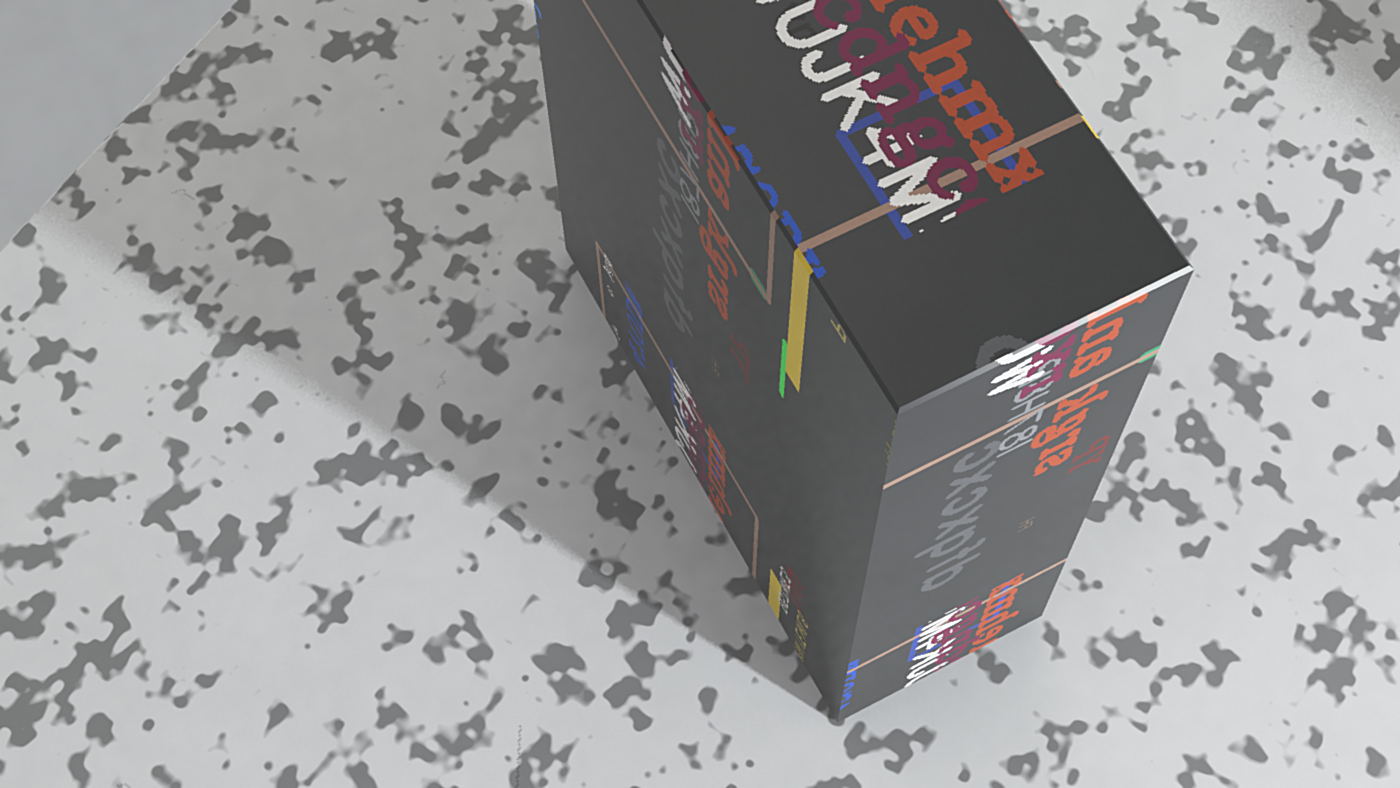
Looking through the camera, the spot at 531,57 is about 62.9 centimetres away.
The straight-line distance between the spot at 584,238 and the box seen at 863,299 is 20.3 centimetres.
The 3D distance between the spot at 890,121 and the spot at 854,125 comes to 0.7 centimetres.
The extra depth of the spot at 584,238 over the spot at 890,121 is 17.5 centimetres.
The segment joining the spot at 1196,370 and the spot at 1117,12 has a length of 12.5 centimetres.
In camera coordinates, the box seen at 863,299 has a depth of 37.2 centimetres.
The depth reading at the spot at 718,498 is 55.1 centimetres.
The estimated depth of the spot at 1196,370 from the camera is 58.1 centimetres.
